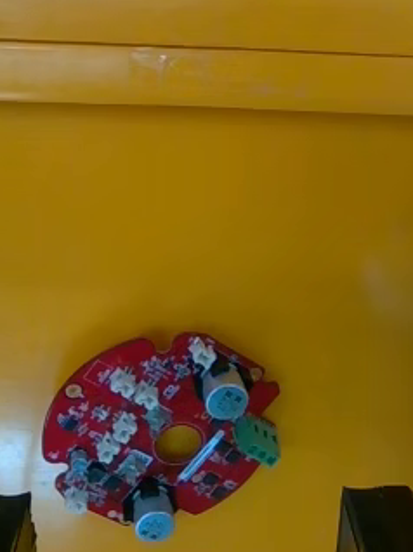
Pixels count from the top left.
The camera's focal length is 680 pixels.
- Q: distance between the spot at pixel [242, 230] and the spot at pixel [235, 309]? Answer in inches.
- roughly 1.3 inches
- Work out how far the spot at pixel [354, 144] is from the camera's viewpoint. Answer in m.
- roughly 0.244 meters
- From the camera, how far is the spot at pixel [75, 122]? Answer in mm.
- roughly 235 millimeters
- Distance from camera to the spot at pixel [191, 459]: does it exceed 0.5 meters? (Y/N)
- N
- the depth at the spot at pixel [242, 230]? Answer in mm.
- roughly 255 millimeters
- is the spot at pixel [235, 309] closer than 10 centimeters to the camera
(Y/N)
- N
